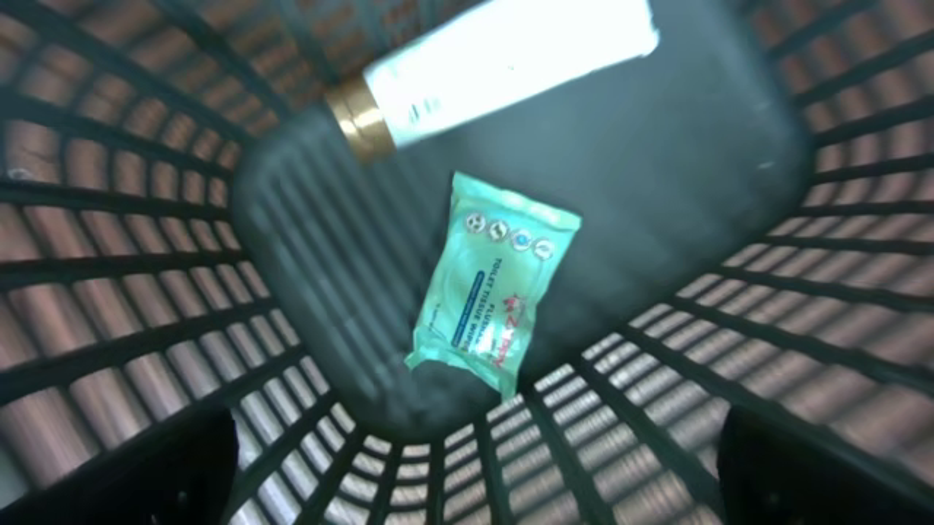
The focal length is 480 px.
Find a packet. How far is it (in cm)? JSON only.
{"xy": [511, 232], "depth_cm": 30.1}
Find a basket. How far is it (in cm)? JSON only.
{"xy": [164, 327], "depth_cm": 20.2}
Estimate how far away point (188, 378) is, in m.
0.197
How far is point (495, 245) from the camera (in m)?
0.299
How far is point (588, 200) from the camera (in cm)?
32.6
